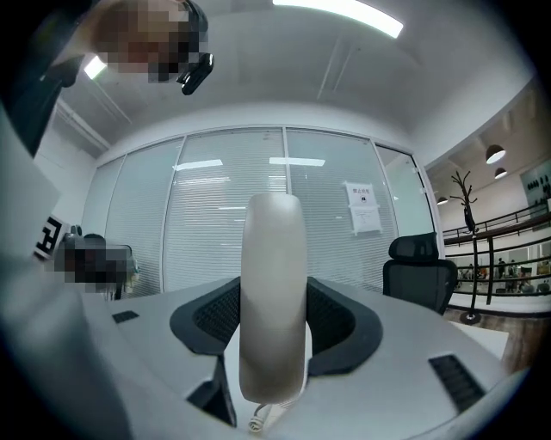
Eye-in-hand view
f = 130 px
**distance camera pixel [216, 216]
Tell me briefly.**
96.5 cm from the camera.

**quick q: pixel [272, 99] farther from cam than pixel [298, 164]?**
yes

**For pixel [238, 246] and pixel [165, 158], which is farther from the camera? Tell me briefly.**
The more distant is pixel [165, 158].

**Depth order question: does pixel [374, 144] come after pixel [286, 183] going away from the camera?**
yes

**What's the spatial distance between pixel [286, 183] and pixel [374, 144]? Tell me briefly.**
Just about 124.8 cm.

